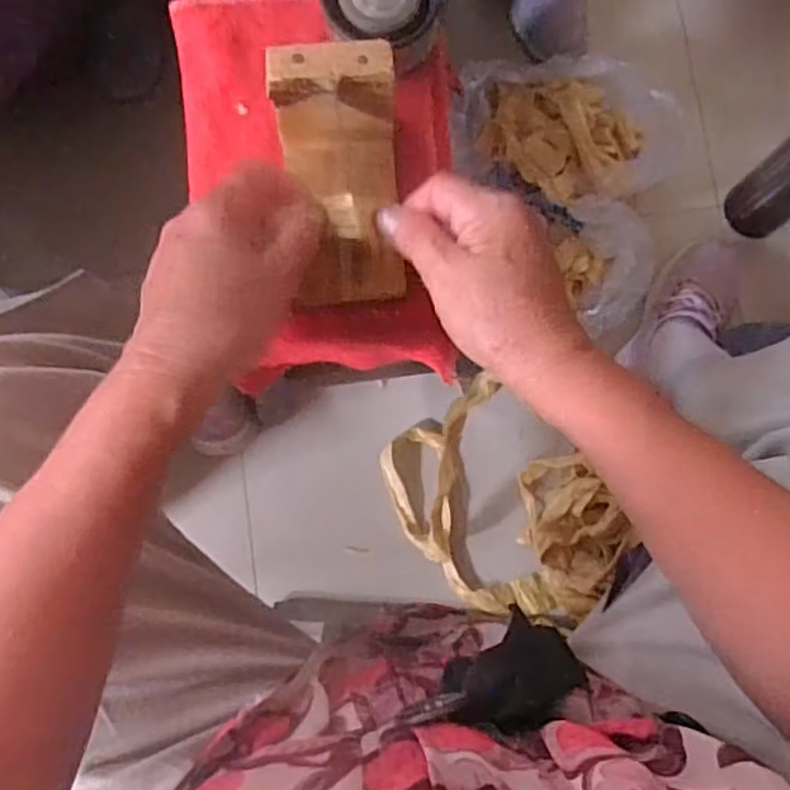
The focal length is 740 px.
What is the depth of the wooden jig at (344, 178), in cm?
37.3
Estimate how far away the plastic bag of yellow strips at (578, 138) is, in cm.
81.9
